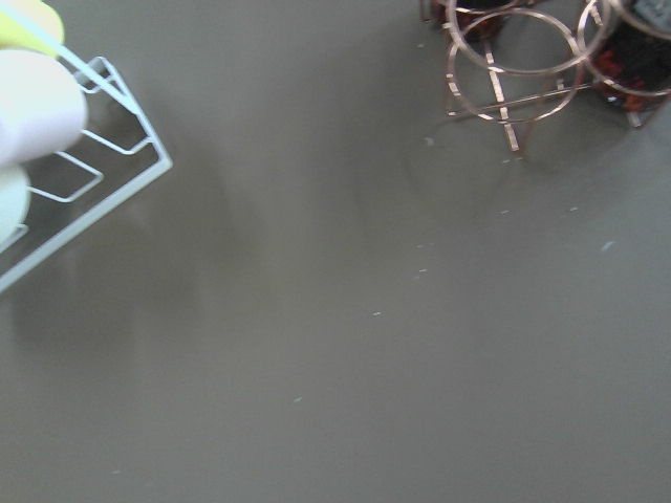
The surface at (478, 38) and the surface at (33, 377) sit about 47 centimeters from each other.
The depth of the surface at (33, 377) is 42 centimeters.
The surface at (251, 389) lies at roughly 38 centimeters from the camera.
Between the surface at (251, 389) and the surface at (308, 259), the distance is 11 centimeters.
